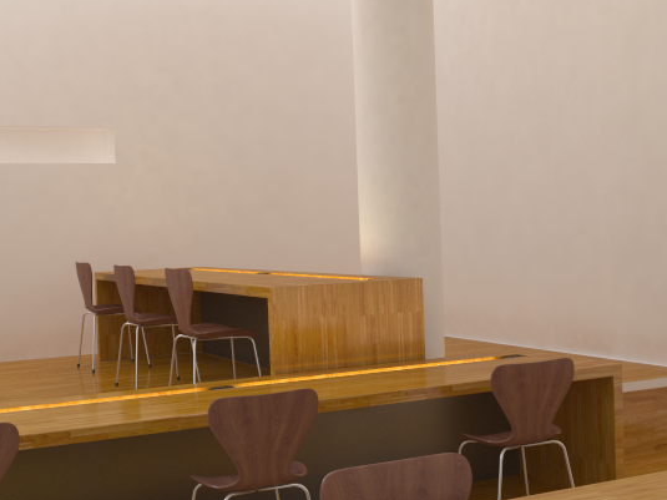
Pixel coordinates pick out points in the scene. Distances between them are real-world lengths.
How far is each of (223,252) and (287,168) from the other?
2.77 ft

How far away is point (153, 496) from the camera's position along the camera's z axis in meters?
4.55

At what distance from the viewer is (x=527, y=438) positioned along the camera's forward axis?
4.22 meters

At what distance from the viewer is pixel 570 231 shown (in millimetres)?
6966

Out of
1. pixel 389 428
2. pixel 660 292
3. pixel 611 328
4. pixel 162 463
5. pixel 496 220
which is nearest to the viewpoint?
pixel 162 463

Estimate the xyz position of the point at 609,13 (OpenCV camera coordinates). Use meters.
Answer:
(1.65, -1.42, 6.54)

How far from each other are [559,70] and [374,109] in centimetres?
190

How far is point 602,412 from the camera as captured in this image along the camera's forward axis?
473 centimetres

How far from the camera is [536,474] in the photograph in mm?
5199

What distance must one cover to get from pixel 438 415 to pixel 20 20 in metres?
4.56

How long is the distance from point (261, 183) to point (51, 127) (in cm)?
161

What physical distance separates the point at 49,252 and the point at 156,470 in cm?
382

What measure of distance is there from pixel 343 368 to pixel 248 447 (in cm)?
132

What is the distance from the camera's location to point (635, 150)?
638cm

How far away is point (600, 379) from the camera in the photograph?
15.6ft

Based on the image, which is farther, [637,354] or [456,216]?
[456,216]

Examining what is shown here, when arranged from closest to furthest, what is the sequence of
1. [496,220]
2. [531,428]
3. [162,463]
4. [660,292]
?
1. [531,428]
2. [162,463]
3. [660,292]
4. [496,220]

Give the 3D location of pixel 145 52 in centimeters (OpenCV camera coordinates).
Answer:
(-138, -146, 833)

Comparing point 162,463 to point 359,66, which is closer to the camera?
point 162,463

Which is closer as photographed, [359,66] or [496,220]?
[359,66]

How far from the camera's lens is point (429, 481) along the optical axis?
2549 millimetres

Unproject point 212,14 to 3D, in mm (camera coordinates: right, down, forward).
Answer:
(-915, -1796, 8555)

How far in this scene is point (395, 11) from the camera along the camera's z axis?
18.3ft
